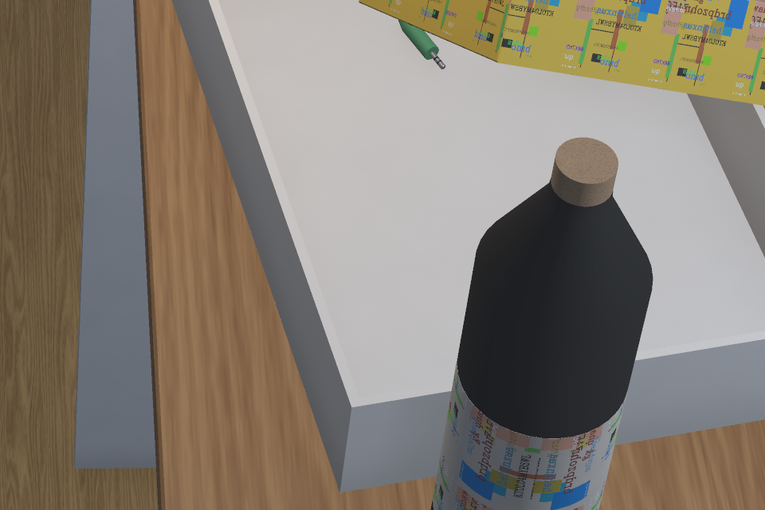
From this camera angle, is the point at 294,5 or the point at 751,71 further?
the point at 294,5

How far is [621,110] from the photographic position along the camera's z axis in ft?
6.39

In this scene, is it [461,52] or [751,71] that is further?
[461,52]

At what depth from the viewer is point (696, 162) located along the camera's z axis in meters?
1.93

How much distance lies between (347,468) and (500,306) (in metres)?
0.23

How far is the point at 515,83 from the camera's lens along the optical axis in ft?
6.42

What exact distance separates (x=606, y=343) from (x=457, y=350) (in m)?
0.29

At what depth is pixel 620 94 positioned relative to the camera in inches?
77.08

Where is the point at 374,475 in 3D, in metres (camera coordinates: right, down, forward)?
(-0.004, 0.121, 1.733)

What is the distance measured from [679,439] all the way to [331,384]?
20.9 cm

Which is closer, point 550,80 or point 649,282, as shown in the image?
point 649,282

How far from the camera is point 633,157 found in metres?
1.92

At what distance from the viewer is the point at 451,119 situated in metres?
1.93

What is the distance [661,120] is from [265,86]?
0.800 feet

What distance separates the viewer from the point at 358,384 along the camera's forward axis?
178.4 cm

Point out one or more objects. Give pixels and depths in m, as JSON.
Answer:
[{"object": "bottle", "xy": [547, 346], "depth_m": 1.524}]

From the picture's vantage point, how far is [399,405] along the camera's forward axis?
169.1cm

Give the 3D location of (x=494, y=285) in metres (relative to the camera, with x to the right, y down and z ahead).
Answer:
(0.054, 0.015, 1.527)
